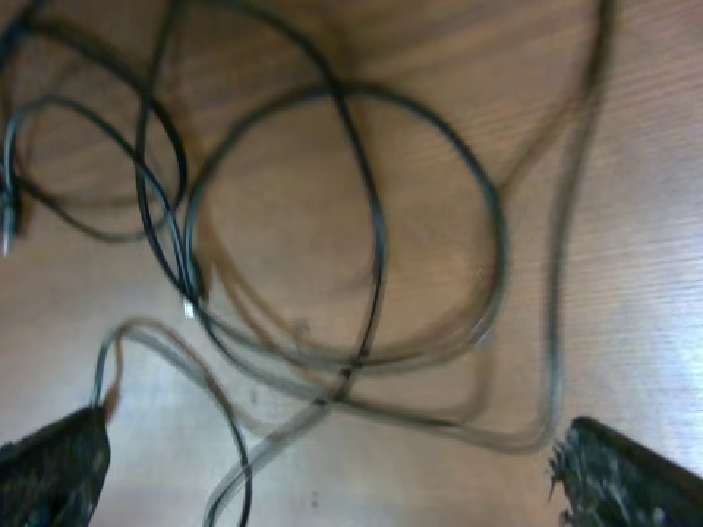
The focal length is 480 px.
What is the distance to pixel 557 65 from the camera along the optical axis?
145 mm

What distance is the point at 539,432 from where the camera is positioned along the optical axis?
19.1cm

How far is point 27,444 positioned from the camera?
0.073 meters

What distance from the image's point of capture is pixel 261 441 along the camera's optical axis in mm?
241

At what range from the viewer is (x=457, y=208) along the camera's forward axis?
0.169 meters

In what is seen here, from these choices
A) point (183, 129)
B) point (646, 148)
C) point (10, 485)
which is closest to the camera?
point (10, 485)

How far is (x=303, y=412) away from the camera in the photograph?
225 millimetres

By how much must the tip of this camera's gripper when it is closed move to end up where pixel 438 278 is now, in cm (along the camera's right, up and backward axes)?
(3.5, 2.9, -8.6)

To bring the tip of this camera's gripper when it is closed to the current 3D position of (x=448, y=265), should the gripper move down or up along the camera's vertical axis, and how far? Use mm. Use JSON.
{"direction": "up", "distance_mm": 34}

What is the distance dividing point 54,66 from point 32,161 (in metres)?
0.049

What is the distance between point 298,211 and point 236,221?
0.095 ft

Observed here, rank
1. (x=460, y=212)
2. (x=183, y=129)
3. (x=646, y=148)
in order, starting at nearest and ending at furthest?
(x=646, y=148), (x=460, y=212), (x=183, y=129)

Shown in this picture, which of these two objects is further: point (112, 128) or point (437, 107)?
point (112, 128)

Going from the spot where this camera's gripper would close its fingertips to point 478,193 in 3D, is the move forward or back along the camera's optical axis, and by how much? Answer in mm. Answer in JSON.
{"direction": "forward", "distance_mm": 70}

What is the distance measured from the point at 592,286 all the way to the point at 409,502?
0.134 metres

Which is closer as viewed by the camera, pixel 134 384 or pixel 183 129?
pixel 183 129

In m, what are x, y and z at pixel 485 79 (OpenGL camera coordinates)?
(0.043, 0.059, -0.152)

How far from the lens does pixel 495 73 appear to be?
151 millimetres

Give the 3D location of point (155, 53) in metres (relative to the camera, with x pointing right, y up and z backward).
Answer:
(-0.076, 0.082, -0.182)

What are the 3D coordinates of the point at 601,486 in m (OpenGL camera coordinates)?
(0.043, -0.038, -0.082)

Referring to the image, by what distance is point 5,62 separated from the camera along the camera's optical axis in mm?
205

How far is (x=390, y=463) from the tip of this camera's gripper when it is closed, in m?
0.140

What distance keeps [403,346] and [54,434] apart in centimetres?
13.9

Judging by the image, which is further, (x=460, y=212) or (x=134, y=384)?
(x=134, y=384)

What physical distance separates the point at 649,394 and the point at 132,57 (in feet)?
0.768

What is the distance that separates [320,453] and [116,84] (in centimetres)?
19.0

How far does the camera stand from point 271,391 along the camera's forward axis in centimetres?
22.7
